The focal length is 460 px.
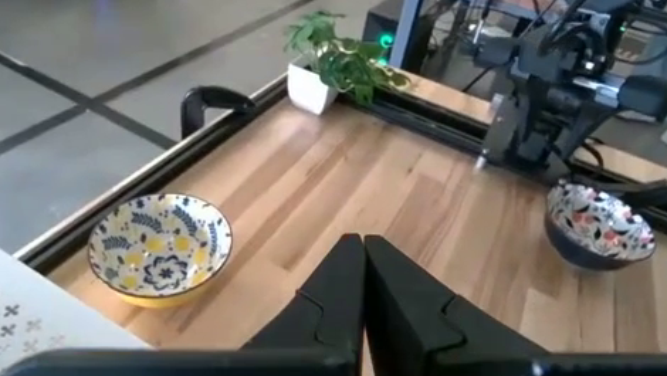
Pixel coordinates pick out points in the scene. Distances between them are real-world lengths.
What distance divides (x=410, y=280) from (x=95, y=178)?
181.0 cm

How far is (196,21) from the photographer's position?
2748 mm

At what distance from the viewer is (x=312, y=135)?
654 mm

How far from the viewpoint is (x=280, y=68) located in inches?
97.37

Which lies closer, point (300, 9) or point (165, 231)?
point (165, 231)

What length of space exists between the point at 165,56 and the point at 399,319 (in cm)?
259.5

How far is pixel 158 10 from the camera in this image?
281.1 cm

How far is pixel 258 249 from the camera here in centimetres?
48.4

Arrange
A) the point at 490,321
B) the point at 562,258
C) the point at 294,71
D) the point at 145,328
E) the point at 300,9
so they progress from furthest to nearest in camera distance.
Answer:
the point at 300,9 → the point at 294,71 → the point at 562,258 → the point at 145,328 → the point at 490,321

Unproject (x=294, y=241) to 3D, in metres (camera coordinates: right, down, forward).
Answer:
(-0.042, 0.058, 0.498)

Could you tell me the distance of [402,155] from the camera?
65.2cm

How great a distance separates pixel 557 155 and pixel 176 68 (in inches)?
81.99

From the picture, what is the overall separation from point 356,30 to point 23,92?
1.922 metres

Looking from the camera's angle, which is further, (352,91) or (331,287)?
(352,91)

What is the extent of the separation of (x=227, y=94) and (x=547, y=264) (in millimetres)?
462

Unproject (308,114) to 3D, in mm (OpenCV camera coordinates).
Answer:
(-38, -112, 695)

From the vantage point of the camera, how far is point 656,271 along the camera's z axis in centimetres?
55.3

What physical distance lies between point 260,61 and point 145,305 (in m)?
2.266

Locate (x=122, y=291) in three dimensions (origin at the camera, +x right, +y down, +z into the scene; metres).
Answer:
(-0.168, 0.082, 0.364)

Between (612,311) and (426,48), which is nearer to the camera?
(612,311)

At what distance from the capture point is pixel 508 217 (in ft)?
1.919

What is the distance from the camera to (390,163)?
633 millimetres

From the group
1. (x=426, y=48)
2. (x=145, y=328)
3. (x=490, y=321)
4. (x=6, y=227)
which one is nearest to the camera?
(x=490, y=321)
